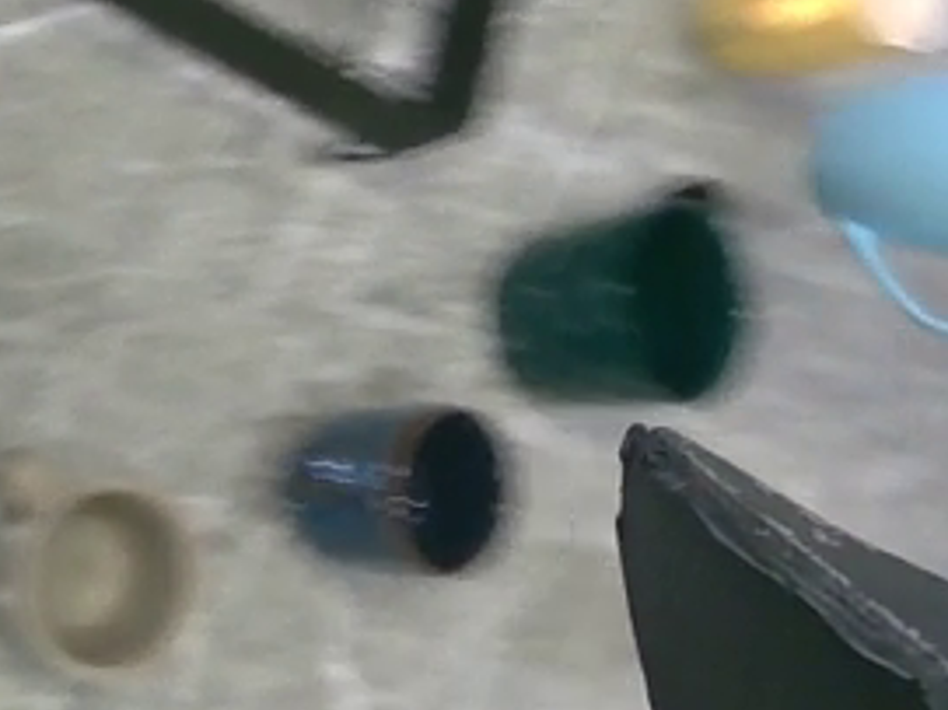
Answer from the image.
What size is the dark teal cup at pixel x=397, y=484 along its longest edge?
1) 0.088 m
2) 0.145 m
3) 0.237 m
4) 0.388 m
Answer: 1
How broad is the dark teal cup at pixel x=397, y=484?
1) 0.118 m
2) 0.058 m
3) 0.028 m
4) 0.014 m
Answer: 2
Estimate depth: the glossy light blue mug at pixel x=939, y=166.
1) 1.740 m
2) 0.559 m
3) 0.317 m
4) 0.986 m
Answer: 2
The dark teal cup at pixel x=397, y=484 — depth?
1) 0.048 m
2) 0.494 m
3) 0.227 m
4) 0.104 m
Answer: 2
